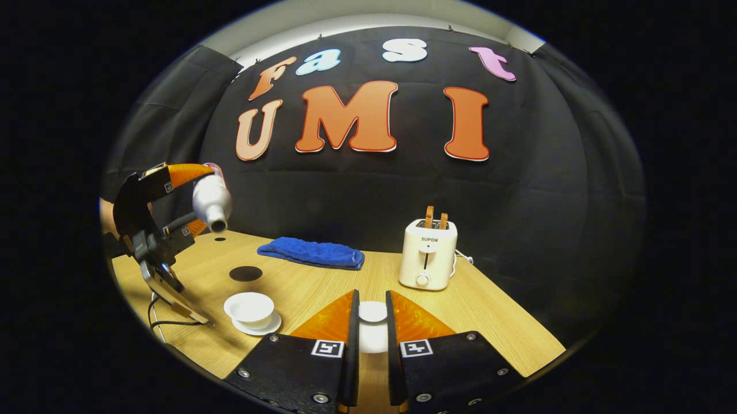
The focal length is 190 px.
Taking the wooden table @ (495, 328) as the reference, how far behind it is the spot at (375, 266) in depth?
Answer:
About 33.0 cm
I want to know how far the dark round coaster @ (245, 273) is from the folded blue cloth @ (311, 253).
Answer:
About 22.3 cm
which one closer to camera, the open white teacup @ (250, 308) or the dark round coaster @ (245, 273)?
Answer:
The open white teacup
Which is more close to camera, the folded blue cloth @ (311, 253) or the cream toaster @ (428, 254)?
Answer:
The cream toaster
